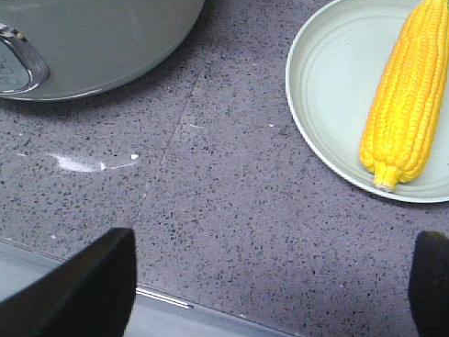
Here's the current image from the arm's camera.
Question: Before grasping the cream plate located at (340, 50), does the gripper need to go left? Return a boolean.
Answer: false

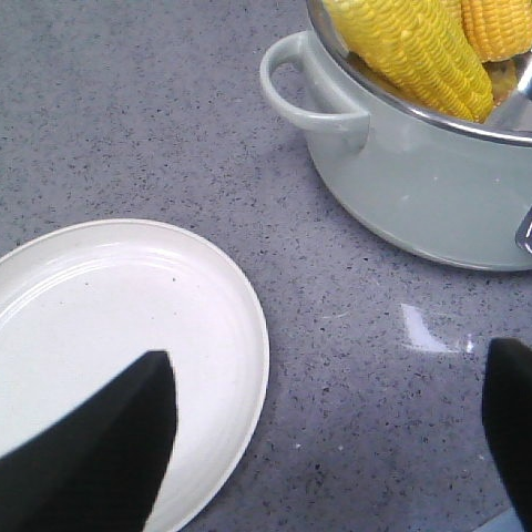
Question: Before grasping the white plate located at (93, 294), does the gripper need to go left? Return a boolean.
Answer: true

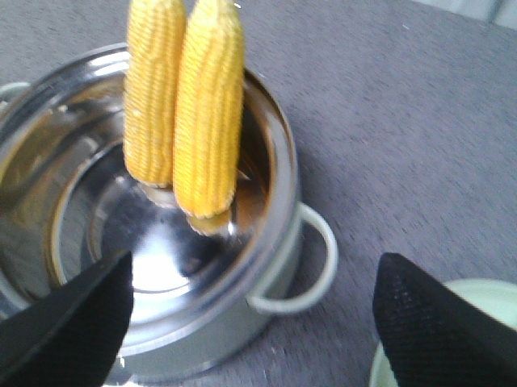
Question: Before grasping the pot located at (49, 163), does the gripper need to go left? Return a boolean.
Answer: true

